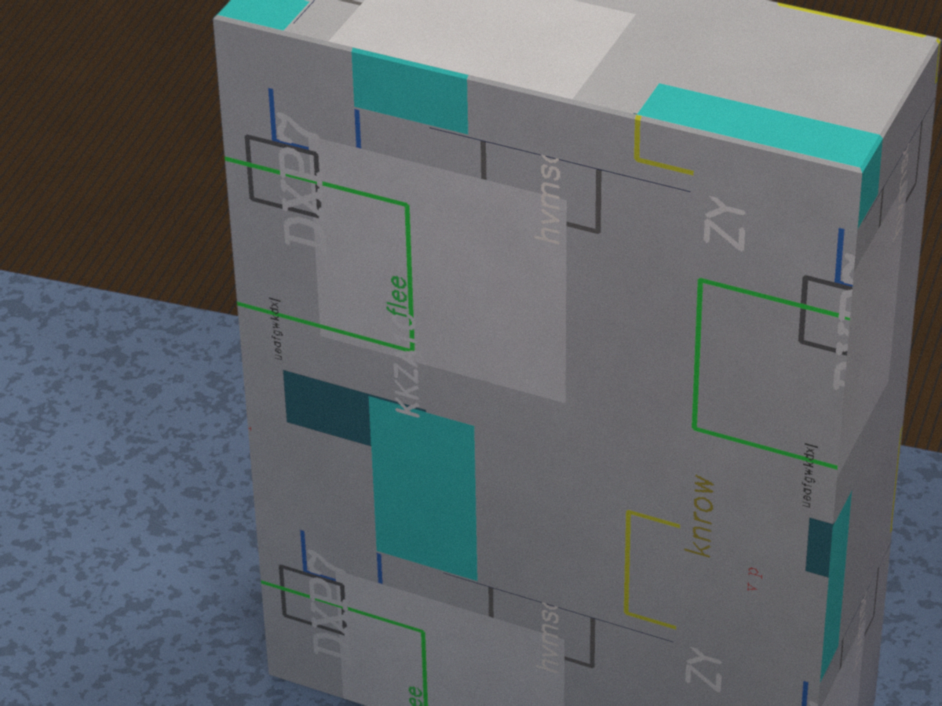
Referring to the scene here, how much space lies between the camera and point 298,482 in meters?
0.780

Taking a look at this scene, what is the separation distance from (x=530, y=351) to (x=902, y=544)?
0.202 metres

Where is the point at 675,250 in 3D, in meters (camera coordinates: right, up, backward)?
(0.047, 0.024, -0.677)

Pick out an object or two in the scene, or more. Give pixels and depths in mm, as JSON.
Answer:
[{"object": "box", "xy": [574, 343], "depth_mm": 708}]

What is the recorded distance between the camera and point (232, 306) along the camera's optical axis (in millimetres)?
2193

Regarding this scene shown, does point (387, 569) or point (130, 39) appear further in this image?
point (130, 39)

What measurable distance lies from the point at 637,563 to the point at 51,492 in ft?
0.753

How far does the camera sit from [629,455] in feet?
2.370

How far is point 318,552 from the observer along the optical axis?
31.23 inches

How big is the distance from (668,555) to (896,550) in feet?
0.504

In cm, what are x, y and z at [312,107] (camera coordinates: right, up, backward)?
(-3.8, 5.8, -69.8)

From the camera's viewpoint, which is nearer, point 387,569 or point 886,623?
point 387,569

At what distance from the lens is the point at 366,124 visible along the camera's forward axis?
0.694m

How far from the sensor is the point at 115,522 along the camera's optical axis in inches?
34.87

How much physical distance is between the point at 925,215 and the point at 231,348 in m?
1.389

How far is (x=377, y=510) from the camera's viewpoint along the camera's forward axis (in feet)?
2.536

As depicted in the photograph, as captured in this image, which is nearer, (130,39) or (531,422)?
(531,422)

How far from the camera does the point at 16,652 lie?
0.843m
